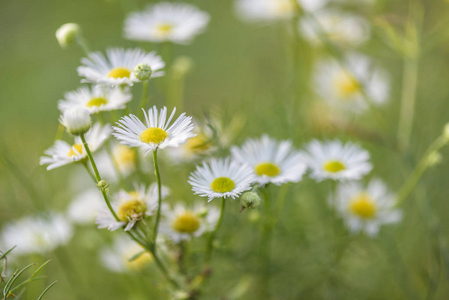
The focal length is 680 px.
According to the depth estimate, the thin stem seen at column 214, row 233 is 0.16 meters from the camera.
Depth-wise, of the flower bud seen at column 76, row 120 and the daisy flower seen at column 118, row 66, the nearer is the flower bud.
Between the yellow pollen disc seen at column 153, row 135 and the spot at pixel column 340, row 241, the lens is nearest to the yellow pollen disc seen at column 153, row 135.
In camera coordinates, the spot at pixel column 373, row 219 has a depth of 0.21 meters.
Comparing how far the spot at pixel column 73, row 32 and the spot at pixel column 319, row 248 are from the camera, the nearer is the spot at pixel column 73, row 32.
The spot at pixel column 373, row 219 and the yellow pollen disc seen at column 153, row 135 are 0.09 meters apart.
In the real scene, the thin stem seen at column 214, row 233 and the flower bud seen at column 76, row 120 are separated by 0.04 meters, point to point.
